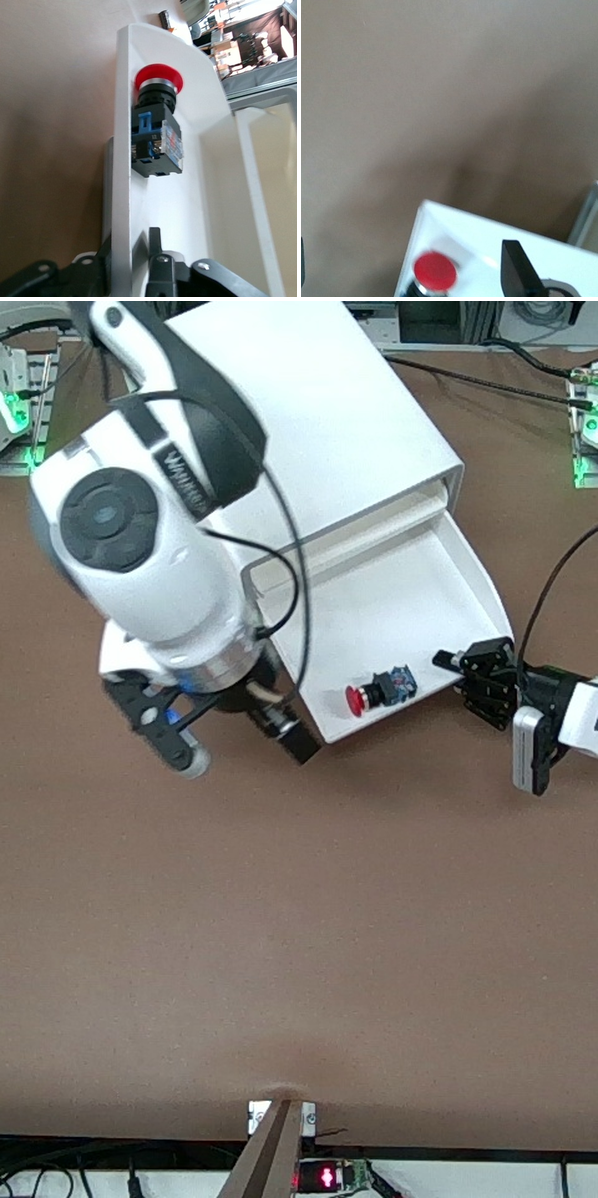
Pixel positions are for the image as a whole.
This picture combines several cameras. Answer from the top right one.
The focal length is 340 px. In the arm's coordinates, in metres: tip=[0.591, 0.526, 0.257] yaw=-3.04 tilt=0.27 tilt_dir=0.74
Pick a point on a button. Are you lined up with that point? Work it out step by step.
Button: pixel (434, 271)
Spot straight below the gripper: (463, 116)
Gap right in the image ≈ -0.003 m
Gap up in the image ≈ -0.085 m
Image right, in the arm's axes = (cos(yaw), sin(yaw)) = (cos(-3.04), sin(-3.04)) = (-0.995, -0.101)
Image up, in the arm's axes = (-sin(yaw), cos(yaw)) = (0.101, -0.995)
Move = gap right × image right + gap up × image up = -0.003 × (-0.995, -0.101) + (-0.085) × (0.101, -0.995) = (-0.006, 0.085) m
New position = tip + move = (0.591, 0.526) + (-0.006, 0.085) = (0.585, 0.611) m
Length of the move = √((-0.006)² + 0.085²) = 0.085 m
Lined up (within 0.02 m)? 0.085 ≥ 0.02, so no
